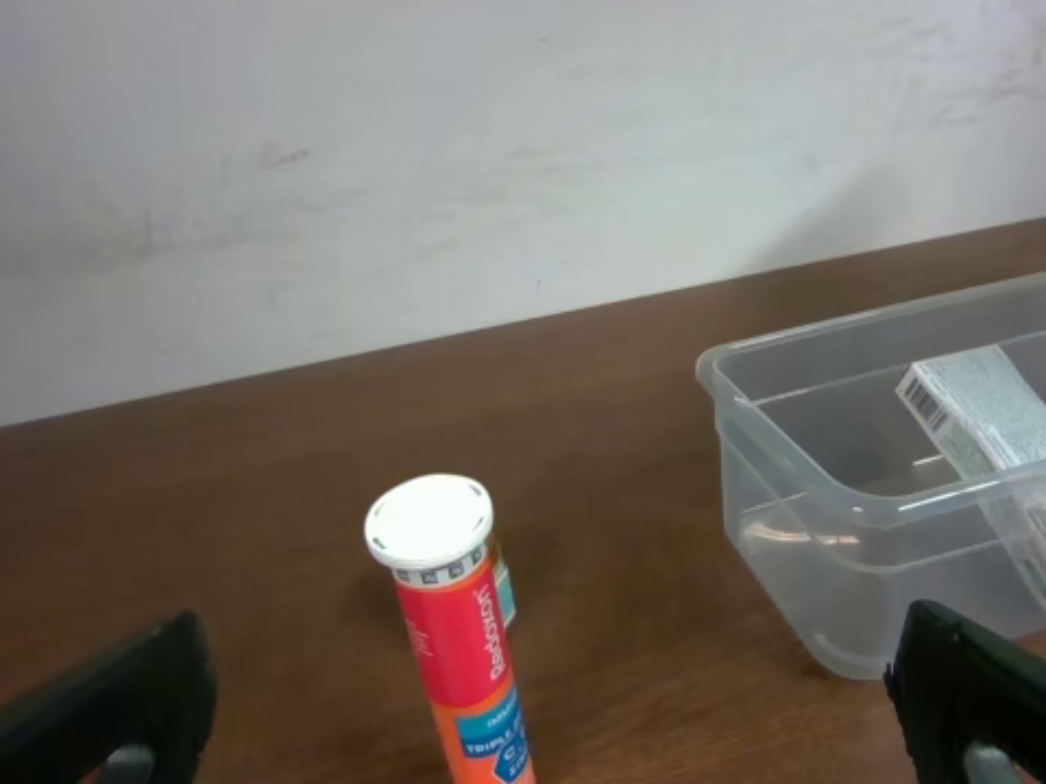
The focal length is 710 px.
gripper aperture needed for the white cap located at (x=430, y=521)? (in centimetres) 3.2 centimeters.
